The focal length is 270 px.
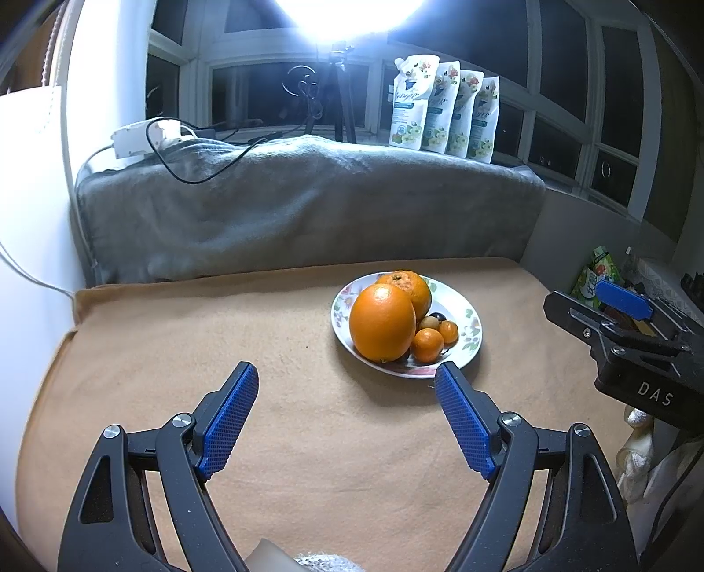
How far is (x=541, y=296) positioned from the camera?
15.83 inches

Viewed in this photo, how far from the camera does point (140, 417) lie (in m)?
0.193

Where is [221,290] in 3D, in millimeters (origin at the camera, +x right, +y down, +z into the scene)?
(-182, -4, 363)

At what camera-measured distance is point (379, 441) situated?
0.689 ft

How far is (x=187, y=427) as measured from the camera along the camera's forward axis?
2.61 inches

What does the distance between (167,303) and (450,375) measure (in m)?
0.378

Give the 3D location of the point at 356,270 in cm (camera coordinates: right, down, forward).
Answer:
(1.4, -3.3, 40.5)

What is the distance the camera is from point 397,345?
0.238 meters

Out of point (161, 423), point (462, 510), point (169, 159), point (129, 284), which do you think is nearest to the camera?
point (462, 510)

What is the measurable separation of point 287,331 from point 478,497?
0.888 ft

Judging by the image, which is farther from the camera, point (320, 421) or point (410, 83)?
point (410, 83)

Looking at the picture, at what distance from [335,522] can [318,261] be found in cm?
32.5

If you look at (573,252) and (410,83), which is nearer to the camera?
(410,83)

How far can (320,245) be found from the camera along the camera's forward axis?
14.64 inches

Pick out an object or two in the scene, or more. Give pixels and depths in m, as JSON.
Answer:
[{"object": "grey blanket", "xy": [308, 207], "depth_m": 0.337}]

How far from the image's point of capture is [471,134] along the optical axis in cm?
51.2

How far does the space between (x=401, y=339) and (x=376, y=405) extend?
0.224 feet

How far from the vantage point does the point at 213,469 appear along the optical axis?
6.1 cm
